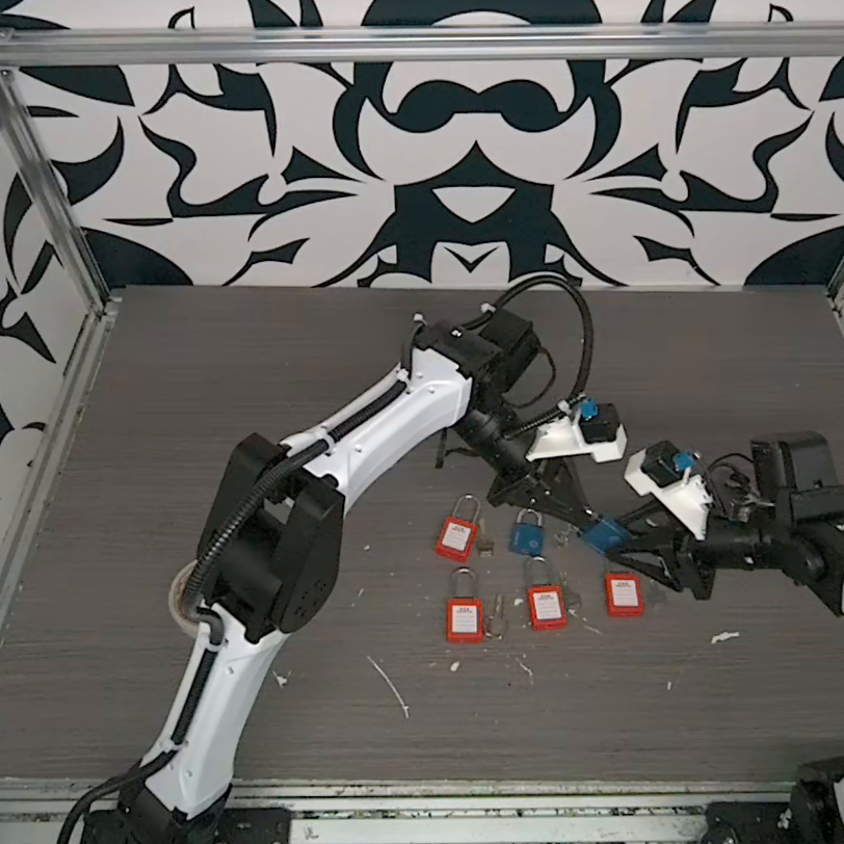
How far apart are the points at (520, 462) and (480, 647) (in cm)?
24.9
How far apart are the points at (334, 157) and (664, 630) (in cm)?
75.4
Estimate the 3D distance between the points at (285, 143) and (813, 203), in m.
0.777
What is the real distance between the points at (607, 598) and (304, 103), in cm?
73.5
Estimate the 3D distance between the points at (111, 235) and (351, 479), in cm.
81.5
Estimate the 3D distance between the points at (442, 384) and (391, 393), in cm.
4.9
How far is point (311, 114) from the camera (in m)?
1.054
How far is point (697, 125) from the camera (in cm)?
107.9
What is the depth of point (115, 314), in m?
1.240
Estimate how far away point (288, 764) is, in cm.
81.3
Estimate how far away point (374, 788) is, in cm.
81.0
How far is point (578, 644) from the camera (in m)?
0.893
